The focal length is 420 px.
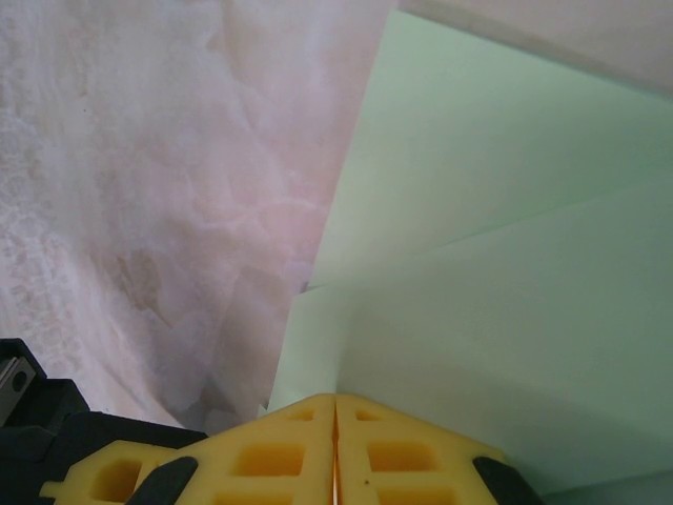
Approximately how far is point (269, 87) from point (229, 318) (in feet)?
0.21

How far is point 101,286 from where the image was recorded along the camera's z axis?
0.632 feet

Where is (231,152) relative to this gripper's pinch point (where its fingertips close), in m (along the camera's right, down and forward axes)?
(-0.026, -0.061, 0.007)

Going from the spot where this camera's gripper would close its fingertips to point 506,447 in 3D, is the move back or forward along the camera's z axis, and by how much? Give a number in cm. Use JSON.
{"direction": "back", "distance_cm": 2.6}

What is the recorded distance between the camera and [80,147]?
17.2 cm

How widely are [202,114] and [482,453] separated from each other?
9.8 centimetres

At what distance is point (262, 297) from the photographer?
0.10 metres

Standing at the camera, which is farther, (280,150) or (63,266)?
(63,266)

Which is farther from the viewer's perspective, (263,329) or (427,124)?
(263,329)

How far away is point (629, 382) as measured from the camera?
0.175 ft

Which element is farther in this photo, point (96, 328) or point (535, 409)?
point (96, 328)

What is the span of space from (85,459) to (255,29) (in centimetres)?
11.3

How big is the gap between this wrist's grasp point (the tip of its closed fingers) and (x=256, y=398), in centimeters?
3.4

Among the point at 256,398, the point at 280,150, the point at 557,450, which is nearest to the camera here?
the point at 557,450

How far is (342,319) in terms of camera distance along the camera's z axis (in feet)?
0.28

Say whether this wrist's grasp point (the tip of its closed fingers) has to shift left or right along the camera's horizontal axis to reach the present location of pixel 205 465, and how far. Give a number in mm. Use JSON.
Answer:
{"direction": "left", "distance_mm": 20}

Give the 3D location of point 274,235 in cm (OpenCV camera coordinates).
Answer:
(-1.4, -0.5, 9.6)

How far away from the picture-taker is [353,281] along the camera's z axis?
0.271 ft

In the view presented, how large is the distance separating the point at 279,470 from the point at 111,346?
16.5 cm

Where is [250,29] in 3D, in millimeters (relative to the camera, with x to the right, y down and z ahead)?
(-18, -48, 87)

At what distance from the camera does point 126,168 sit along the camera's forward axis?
0.473ft

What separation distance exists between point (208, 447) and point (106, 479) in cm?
5.7

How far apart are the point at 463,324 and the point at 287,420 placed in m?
0.04

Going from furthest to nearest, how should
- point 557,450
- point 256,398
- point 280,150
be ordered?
point 256,398, point 280,150, point 557,450

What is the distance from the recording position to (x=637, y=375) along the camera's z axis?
2.07 inches

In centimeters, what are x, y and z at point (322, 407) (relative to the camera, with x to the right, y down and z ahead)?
(-0.3, 3.0, 8.1)

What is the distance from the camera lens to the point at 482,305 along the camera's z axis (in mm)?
65
